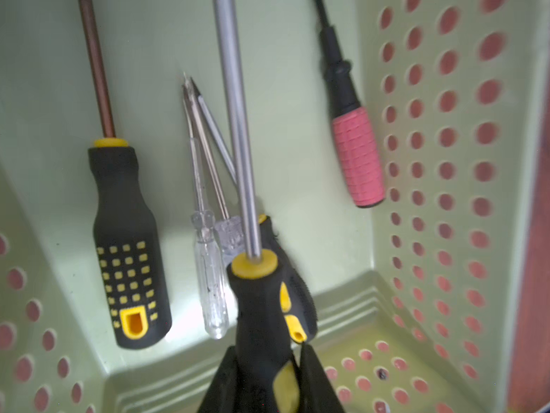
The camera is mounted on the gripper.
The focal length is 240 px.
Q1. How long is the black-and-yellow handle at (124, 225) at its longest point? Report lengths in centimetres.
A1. 9.7 cm

